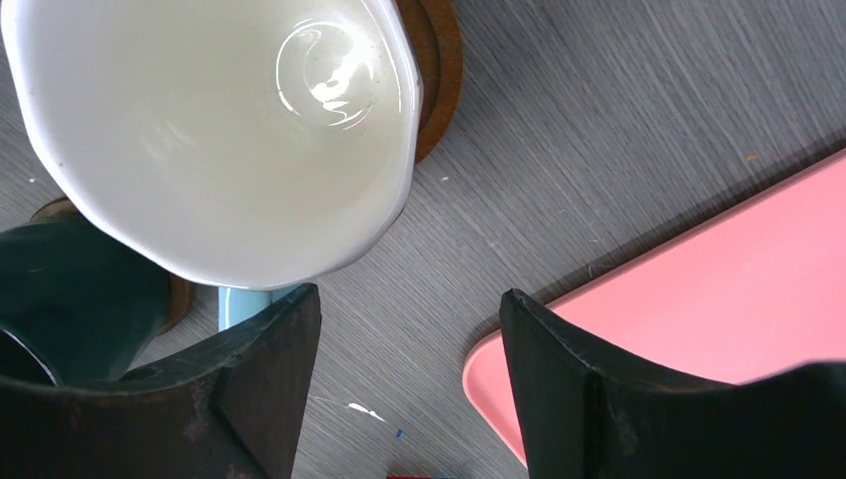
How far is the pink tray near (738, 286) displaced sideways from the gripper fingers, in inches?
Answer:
Right 7.1 in
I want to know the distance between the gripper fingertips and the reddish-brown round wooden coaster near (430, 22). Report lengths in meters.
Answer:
0.113 m
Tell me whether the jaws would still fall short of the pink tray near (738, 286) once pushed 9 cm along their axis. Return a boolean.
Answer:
False
